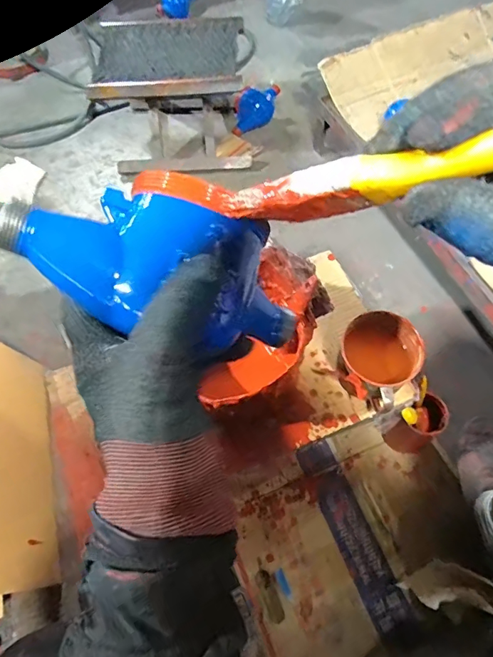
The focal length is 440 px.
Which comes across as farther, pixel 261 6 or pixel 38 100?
pixel 261 6

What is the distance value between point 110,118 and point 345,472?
1106mm

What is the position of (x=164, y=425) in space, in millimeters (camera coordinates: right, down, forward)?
(-35, 40, 184)

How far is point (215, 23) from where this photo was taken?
1040mm

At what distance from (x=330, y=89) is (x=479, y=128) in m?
1.039

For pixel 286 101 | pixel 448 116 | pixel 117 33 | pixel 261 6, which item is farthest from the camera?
pixel 261 6

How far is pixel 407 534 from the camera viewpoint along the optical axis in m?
0.694

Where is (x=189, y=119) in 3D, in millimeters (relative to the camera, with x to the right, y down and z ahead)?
(-167, -609, 1279)

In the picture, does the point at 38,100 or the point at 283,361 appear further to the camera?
the point at 38,100

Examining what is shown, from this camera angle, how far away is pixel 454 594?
2.063ft

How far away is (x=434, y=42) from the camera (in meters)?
1.091

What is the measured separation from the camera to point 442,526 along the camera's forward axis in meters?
0.691

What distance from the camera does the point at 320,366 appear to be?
593mm

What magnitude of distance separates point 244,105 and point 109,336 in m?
1.104

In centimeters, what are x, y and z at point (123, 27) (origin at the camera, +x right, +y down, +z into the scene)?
(-29.4, -71.9, 104.8)

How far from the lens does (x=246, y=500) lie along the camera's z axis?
28.11 inches

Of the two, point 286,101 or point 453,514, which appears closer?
point 453,514

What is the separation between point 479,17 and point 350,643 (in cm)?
139.8

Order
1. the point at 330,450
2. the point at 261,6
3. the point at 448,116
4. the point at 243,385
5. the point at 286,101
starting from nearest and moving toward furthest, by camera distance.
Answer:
the point at 448,116 < the point at 243,385 < the point at 330,450 < the point at 286,101 < the point at 261,6

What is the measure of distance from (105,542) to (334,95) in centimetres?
110.0

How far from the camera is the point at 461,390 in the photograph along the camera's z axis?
30.37 inches

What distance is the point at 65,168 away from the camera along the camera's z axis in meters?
1.159

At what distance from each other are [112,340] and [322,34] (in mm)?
1543
